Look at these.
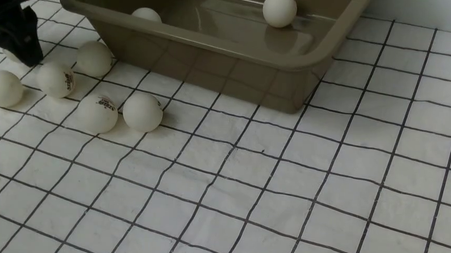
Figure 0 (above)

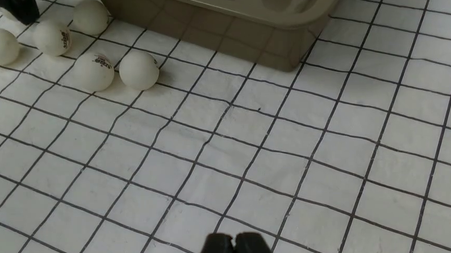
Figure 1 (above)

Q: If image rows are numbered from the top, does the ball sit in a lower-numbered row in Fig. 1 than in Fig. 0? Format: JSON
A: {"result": "yes"}
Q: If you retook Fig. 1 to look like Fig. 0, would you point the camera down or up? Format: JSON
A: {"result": "up"}
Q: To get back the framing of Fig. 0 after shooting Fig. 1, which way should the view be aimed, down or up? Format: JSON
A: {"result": "up"}
